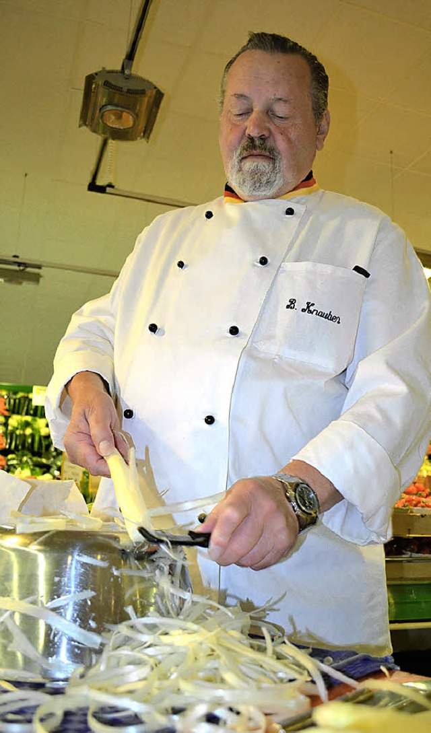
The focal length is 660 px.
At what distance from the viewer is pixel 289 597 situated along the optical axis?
49.3 inches

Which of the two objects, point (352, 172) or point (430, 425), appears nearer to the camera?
point (430, 425)

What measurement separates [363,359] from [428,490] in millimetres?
4520

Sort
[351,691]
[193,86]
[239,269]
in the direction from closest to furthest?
[351,691] → [239,269] → [193,86]

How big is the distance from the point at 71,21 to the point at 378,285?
347cm

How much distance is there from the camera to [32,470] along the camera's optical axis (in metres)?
7.54

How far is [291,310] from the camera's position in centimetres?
151

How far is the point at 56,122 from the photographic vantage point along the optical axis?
16.9ft

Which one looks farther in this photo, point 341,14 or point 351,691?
point 341,14

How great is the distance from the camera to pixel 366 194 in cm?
605

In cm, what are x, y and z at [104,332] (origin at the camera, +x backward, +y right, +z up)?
(-179, -30, 9)

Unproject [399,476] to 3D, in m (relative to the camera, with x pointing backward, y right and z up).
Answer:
(-1.23, 0.34, -0.21)

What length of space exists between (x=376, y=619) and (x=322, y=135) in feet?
4.19

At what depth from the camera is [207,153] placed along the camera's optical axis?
548 cm

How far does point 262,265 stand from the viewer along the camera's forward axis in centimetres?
158

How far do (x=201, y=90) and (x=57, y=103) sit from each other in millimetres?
1116

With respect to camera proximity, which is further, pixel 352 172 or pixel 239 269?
pixel 352 172

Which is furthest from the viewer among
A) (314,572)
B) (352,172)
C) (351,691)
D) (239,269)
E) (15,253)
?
(15,253)

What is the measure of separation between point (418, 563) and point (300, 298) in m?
2.55

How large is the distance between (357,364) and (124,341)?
602 millimetres

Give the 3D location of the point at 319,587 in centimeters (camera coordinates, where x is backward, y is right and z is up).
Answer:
(-128, 20, -43)

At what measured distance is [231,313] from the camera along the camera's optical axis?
152 centimetres

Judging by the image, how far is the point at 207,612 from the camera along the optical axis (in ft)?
2.81
